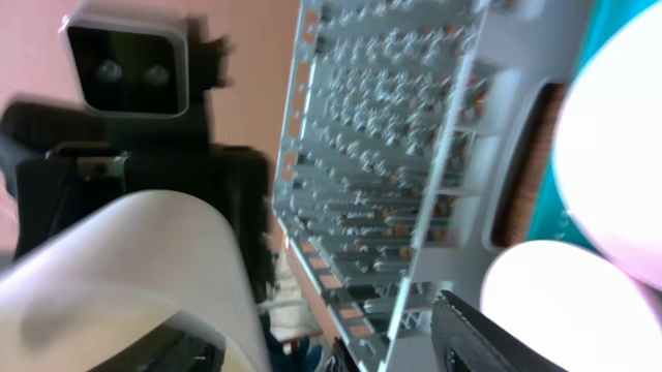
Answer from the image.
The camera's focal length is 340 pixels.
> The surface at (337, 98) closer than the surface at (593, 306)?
No.
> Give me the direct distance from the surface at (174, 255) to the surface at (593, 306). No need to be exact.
Approximately 26 cm.
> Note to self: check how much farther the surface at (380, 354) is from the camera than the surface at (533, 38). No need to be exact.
Approximately 11 cm.
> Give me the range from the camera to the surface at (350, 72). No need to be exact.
Approximately 60 cm.
